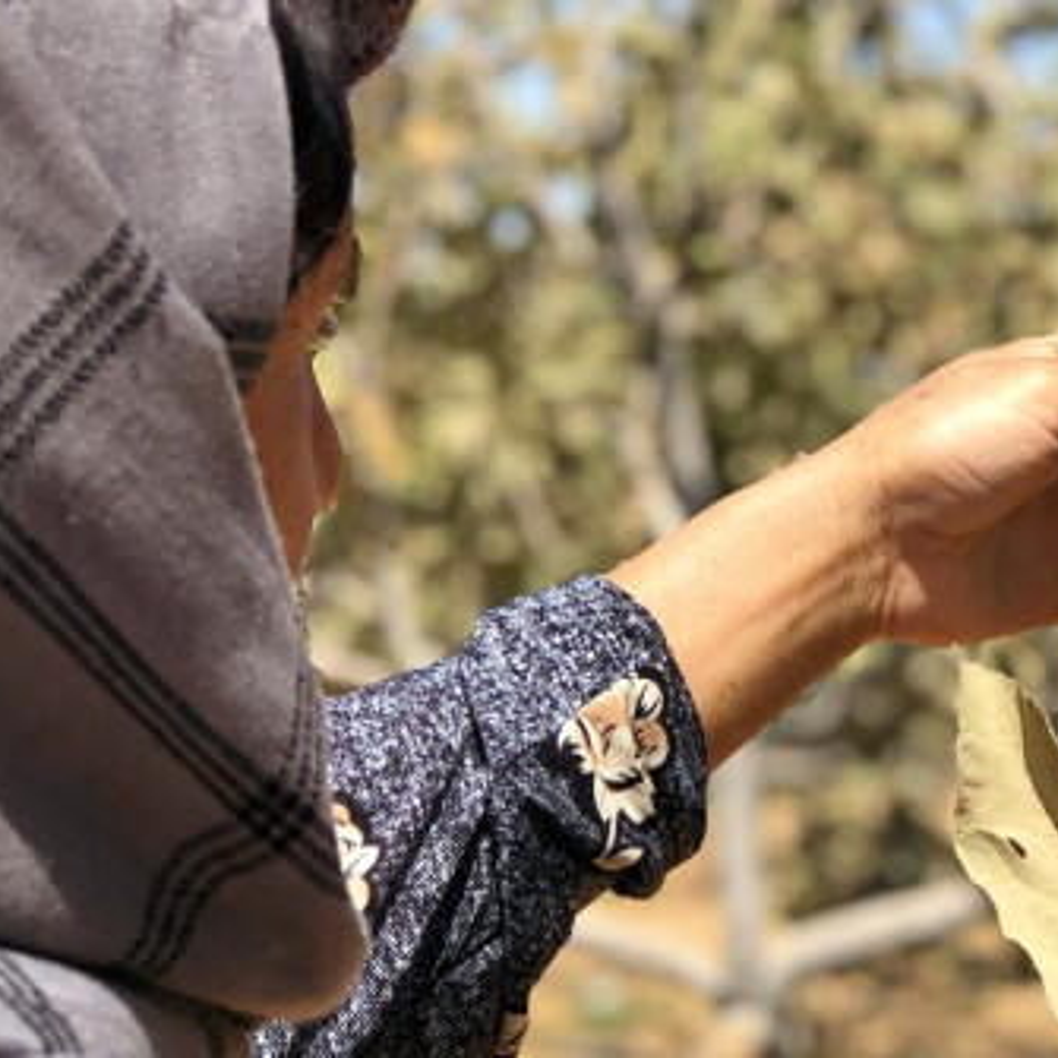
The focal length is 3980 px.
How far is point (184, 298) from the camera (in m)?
1.05
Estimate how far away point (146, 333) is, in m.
1.05
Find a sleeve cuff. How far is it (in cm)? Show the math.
Position in the image: (589, 734)
Endpoints: (535, 595), (649, 895)
Size in the image = √((649 − 535)² + (895 − 595)²) = 321 px
Actual size ≈ 11.5 cm
Depth = focal length × actual size / size in the image = 3980 × 11.5 / 321 = 142.6 cm
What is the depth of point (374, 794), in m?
1.40
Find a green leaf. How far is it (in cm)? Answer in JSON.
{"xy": [1056, 847], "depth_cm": 117.8}
